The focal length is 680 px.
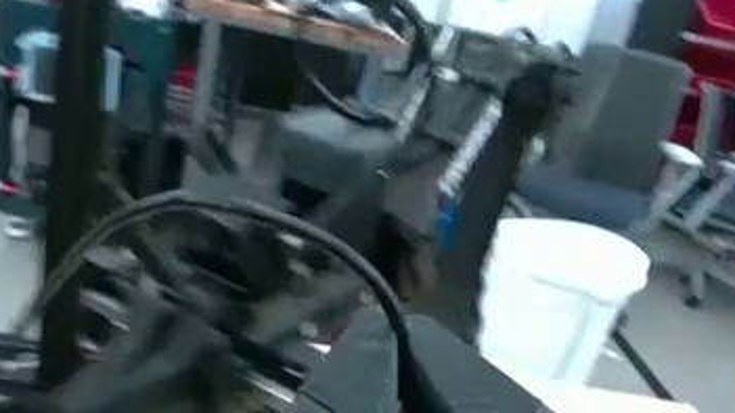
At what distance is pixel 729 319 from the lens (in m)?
3.266

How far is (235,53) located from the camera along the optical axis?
2834mm

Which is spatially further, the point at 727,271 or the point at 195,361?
the point at 727,271

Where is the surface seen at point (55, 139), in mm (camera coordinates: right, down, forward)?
(-257, -55, 544)

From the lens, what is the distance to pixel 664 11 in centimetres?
426.2

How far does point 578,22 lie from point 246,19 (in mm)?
3159

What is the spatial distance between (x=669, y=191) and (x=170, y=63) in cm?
219.2

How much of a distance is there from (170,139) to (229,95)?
48.9cm

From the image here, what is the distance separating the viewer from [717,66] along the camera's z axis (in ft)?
13.990

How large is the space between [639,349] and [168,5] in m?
2.224

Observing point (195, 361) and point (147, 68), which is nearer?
point (195, 361)

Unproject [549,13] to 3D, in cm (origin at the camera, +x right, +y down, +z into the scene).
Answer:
(124.0, -131.9, 473.9)

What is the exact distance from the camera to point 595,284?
1767 millimetres

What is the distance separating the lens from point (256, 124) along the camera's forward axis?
3.376 metres

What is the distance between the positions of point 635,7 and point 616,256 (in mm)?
2997

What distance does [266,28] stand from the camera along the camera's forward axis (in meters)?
2.273

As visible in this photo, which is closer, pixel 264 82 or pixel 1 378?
pixel 1 378

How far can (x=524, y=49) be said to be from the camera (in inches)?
22.68

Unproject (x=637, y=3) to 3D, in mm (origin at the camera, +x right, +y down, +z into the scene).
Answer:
(1668, -1259, 4310)

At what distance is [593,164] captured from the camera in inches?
118.52

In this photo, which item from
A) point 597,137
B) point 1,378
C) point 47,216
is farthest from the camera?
point 597,137

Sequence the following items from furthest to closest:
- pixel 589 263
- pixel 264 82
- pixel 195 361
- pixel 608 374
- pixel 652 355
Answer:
1. pixel 264 82
2. pixel 652 355
3. pixel 608 374
4. pixel 589 263
5. pixel 195 361

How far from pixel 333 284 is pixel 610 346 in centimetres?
260.5
